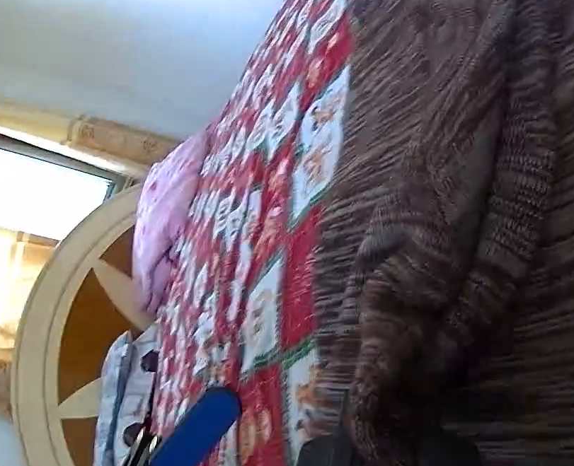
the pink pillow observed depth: 147cm
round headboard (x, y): (74, 327)
